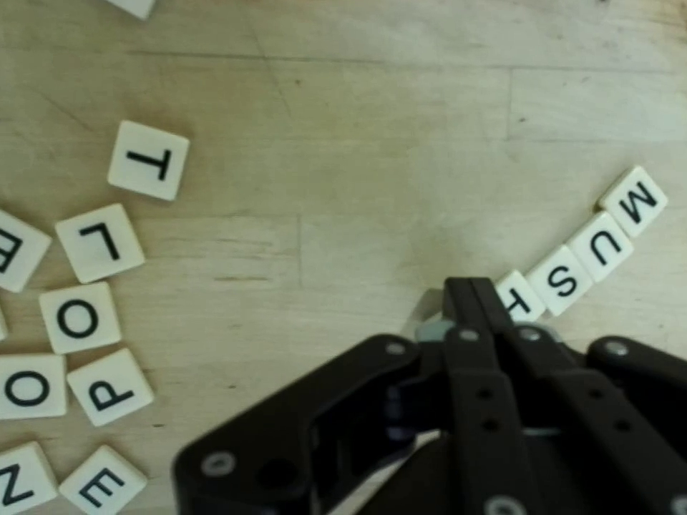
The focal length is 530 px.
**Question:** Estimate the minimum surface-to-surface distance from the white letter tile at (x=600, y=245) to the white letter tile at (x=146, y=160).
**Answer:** 0.126 metres

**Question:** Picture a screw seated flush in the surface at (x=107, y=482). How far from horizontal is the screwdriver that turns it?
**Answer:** 89 deg

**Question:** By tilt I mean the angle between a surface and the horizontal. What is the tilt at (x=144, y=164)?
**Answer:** 2 deg

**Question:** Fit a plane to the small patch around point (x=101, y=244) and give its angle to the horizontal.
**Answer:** 2 deg

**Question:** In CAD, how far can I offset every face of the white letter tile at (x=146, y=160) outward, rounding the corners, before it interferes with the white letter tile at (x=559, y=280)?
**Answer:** 0.115 metres

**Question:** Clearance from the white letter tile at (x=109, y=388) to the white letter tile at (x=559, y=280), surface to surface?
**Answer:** 0.126 metres

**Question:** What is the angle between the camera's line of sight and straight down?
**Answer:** 12 deg

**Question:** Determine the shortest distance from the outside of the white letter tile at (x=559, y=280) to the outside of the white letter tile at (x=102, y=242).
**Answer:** 0.122 metres

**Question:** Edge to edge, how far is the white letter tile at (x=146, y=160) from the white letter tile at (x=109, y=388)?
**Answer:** 0.046 metres

